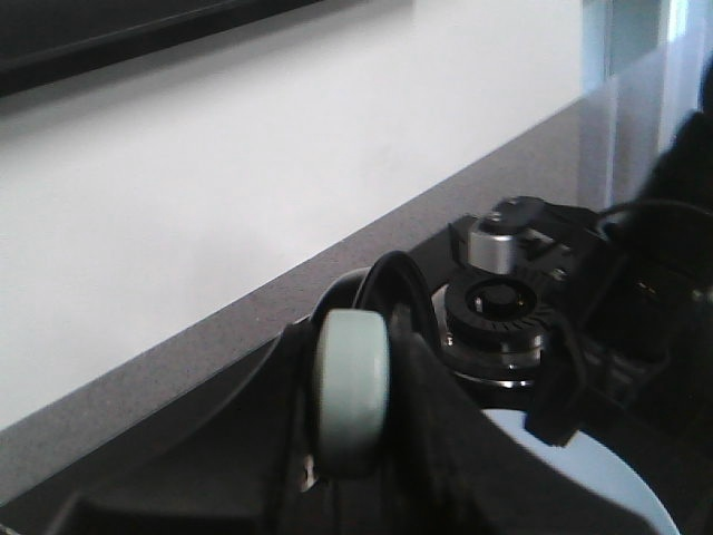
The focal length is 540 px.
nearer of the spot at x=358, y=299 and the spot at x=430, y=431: the spot at x=430, y=431
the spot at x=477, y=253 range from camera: 31.7 centimeters
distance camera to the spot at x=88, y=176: 50.7 centimeters
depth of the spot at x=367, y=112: 70.2 centimeters
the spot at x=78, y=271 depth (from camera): 53.1 centimeters
